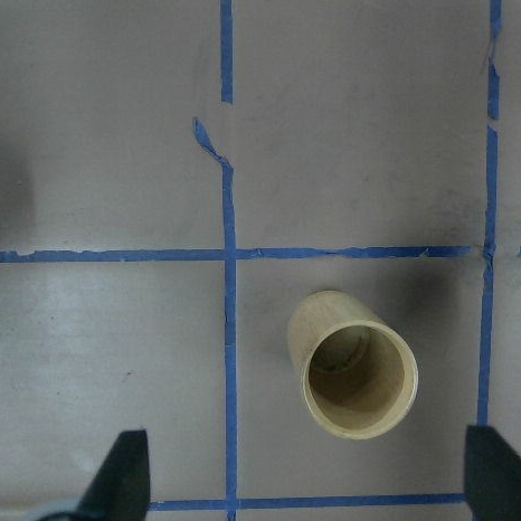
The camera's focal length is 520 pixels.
[request] Report fingertip-to-cup at <356, 367> range.
a: 15 cm
b: 31 cm
c: 7 cm
d: 64 cm
[reply] b
